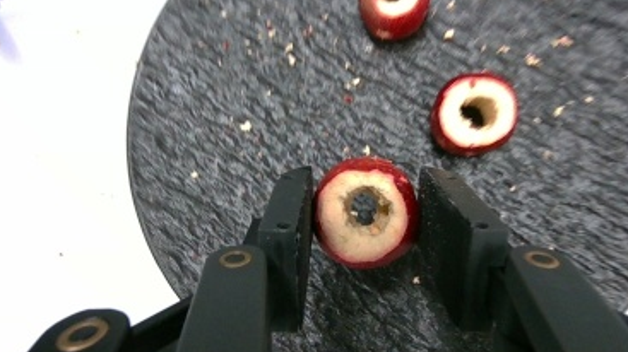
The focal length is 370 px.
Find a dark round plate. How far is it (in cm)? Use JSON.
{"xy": [254, 106], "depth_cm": 16.0}
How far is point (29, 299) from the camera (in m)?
0.174
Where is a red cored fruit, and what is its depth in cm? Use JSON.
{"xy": [379, 190], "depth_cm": 8.4}
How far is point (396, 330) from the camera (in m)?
0.133
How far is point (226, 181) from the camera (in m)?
0.155
